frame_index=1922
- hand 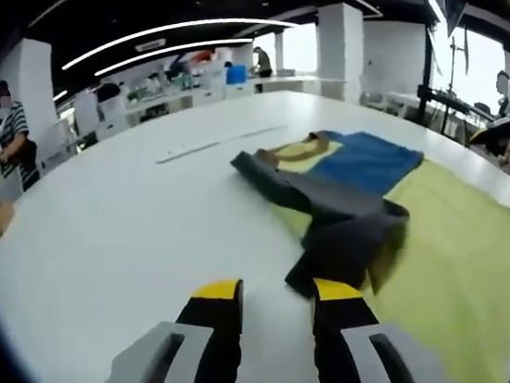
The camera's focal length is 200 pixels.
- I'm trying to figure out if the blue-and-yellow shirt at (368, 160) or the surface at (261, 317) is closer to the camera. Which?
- The surface at (261, 317).
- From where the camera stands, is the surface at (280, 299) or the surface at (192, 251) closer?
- The surface at (280, 299).
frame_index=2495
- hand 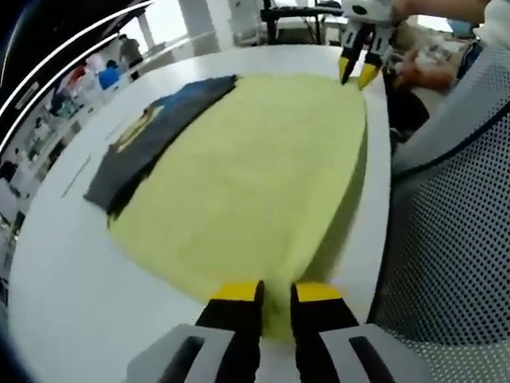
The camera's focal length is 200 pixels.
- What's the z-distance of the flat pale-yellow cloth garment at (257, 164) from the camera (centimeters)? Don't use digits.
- Nineteen centimetres.
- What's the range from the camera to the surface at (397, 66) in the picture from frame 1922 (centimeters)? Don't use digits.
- Two hundred sixty-one centimetres.
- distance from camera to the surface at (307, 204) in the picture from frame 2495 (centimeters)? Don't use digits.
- Fifteen centimetres.
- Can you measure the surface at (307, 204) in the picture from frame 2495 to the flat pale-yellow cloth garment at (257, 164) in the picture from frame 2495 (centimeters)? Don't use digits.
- Seven centimetres.
